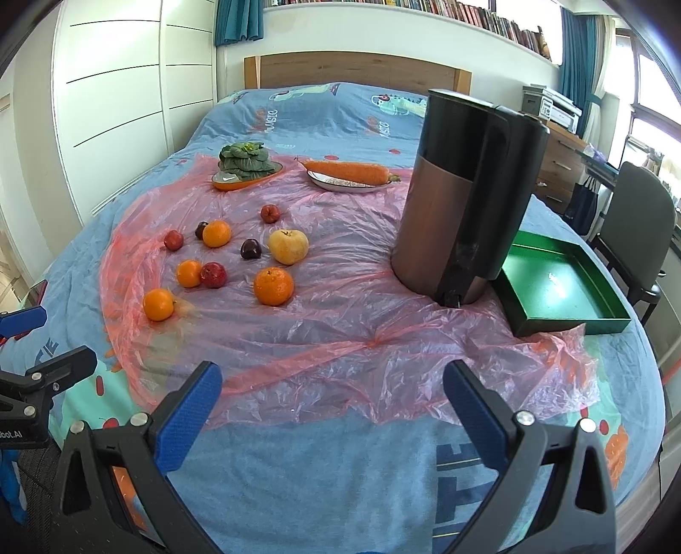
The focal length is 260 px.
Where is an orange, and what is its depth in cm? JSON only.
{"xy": [273, 285], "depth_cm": 28.3}
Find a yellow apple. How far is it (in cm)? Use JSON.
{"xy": [289, 247], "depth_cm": 32.9}
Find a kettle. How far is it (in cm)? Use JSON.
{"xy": [481, 152], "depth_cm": 18.3}
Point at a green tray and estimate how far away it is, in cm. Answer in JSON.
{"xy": [549, 285], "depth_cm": 32.4}
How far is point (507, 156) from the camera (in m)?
0.141
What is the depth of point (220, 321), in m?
0.266
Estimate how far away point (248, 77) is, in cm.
134.3
